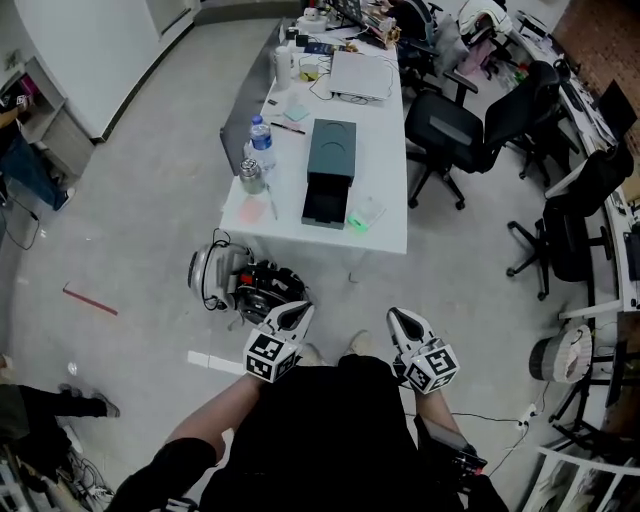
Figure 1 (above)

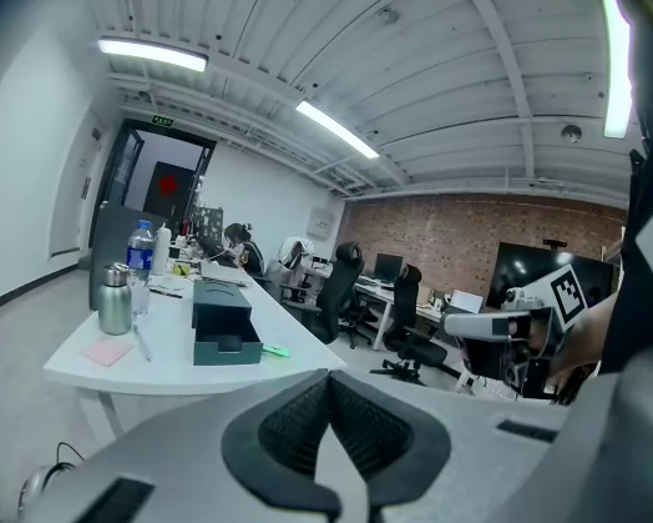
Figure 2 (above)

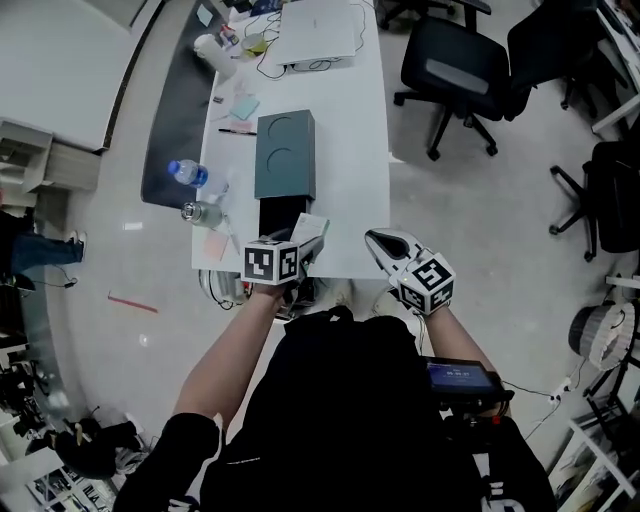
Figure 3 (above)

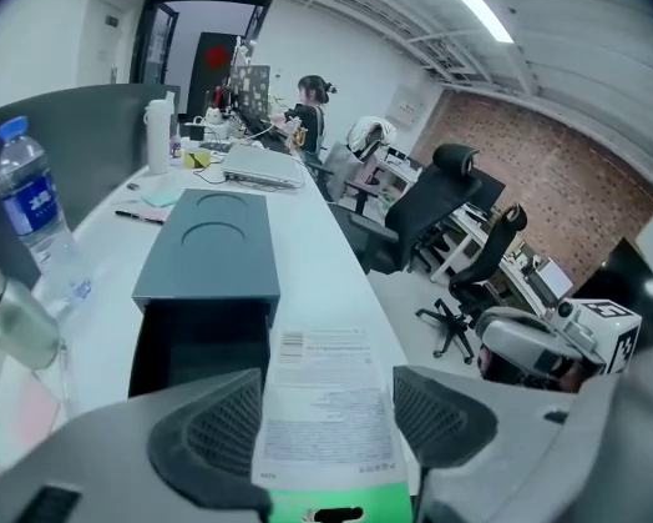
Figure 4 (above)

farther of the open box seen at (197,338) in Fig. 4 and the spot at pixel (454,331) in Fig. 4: the spot at pixel (454,331) in Fig. 4
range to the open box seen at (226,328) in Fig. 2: 1.4 feet
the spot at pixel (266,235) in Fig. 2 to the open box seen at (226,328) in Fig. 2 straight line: 12.1 feet
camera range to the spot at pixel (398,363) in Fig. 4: 0.8 feet
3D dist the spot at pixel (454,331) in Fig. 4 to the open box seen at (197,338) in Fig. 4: 5.9 feet
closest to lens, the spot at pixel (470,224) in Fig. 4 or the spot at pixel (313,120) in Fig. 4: the spot at pixel (313,120) in Fig. 4
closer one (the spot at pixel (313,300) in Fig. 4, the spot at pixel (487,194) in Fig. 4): the spot at pixel (313,300) in Fig. 4
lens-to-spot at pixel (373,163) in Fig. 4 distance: 5.7 feet
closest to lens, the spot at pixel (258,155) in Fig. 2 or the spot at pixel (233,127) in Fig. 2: the spot at pixel (233,127) in Fig. 2
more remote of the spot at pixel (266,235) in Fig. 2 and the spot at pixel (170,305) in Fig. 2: the spot at pixel (266,235) in Fig. 2
